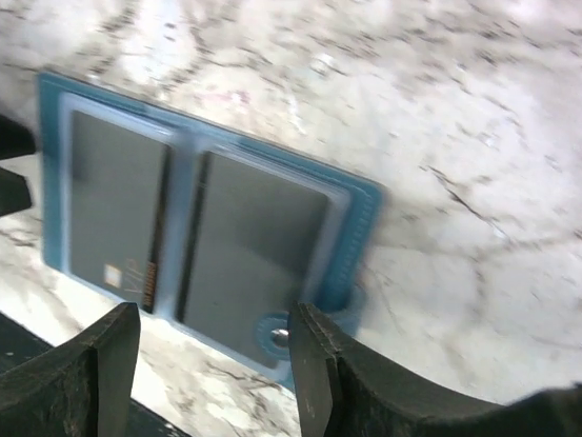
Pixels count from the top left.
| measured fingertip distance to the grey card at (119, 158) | 9.2 cm |
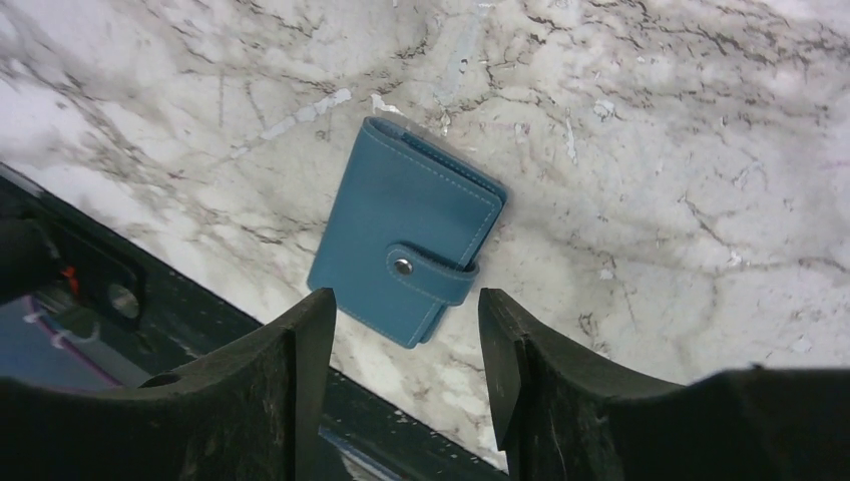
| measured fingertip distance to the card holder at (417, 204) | 6.3 cm |
